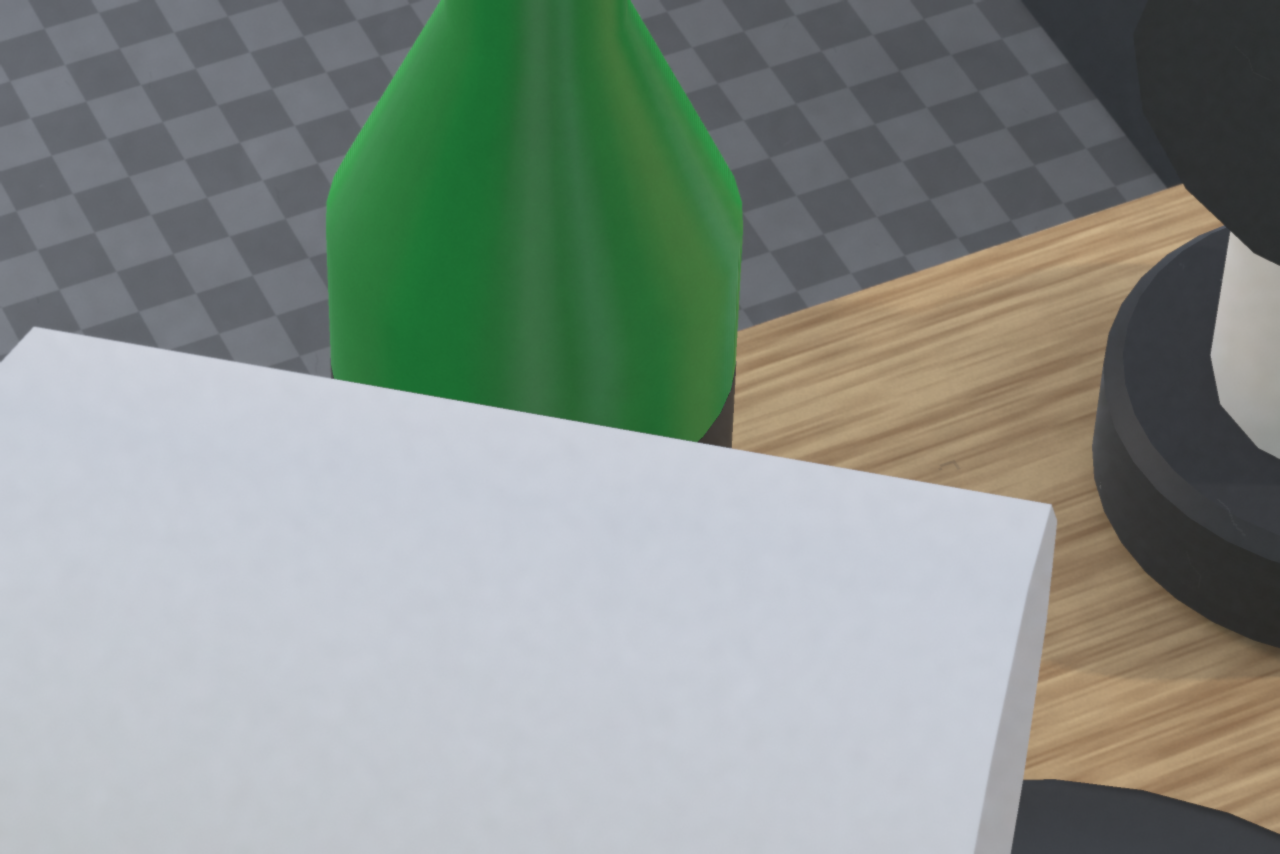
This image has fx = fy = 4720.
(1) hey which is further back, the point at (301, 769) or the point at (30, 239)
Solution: the point at (30, 239)
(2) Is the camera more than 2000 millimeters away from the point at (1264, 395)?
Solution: nope
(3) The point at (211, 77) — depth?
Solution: 2079 millimeters
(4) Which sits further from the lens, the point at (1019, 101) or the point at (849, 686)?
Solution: the point at (1019, 101)
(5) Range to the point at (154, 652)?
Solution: 456 millimeters
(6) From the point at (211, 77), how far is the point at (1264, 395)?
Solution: 1119 millimeters
